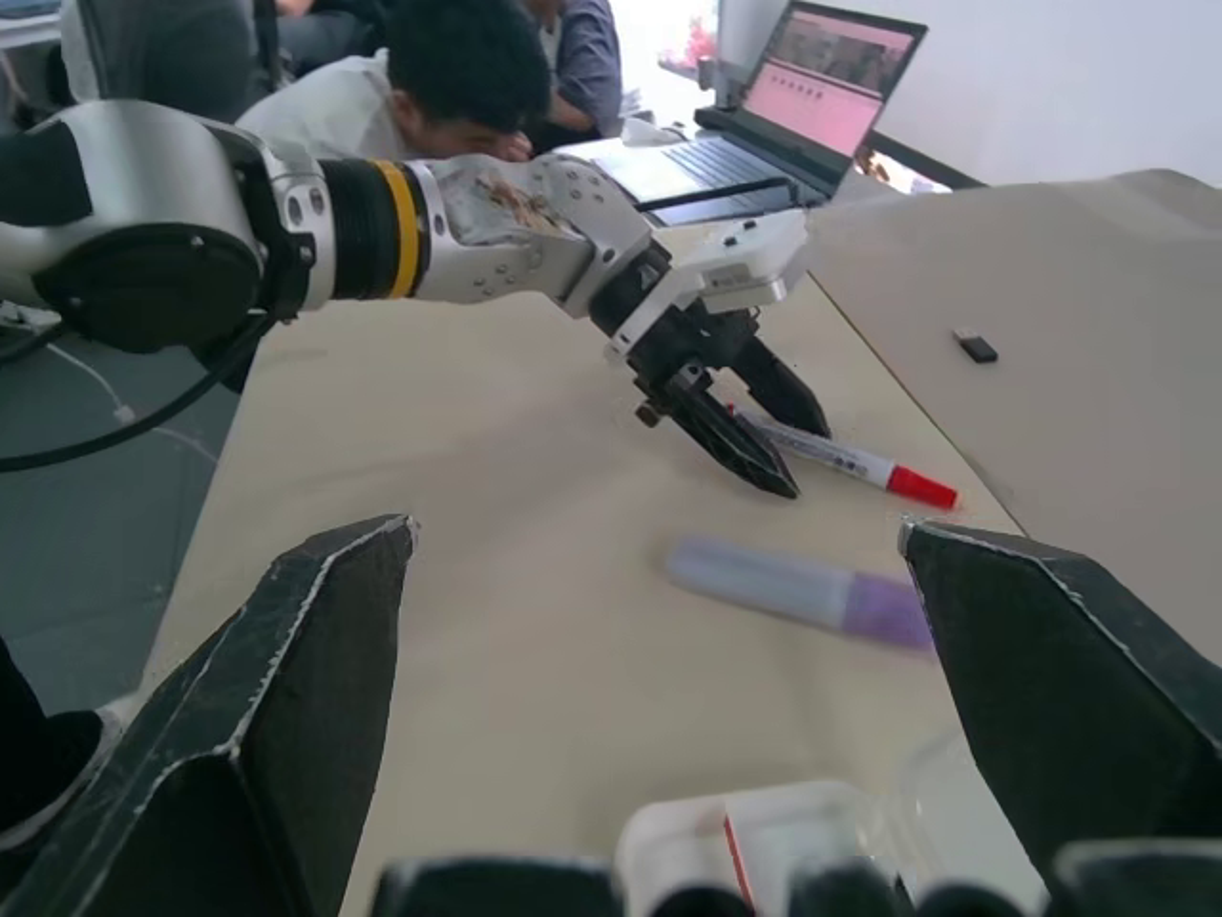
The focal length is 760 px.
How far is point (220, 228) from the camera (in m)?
0.24
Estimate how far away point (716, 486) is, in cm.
38.0
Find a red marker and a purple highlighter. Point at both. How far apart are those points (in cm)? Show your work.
Red marker: pixel (888, 476), depth ≈ 36.8 cm
Purple highlighter: pixel (804, 591), depth ≈ 31.4 cm
Difference across the image ≈ 7.3 cm
Depth difference = 36.8 - 31.4 = 5.4 cm
Straight-line distance = √(difference across the image² + depth difference²) = √(7.3² + 5.4²) = 9.1 cm
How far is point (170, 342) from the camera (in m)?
0.27
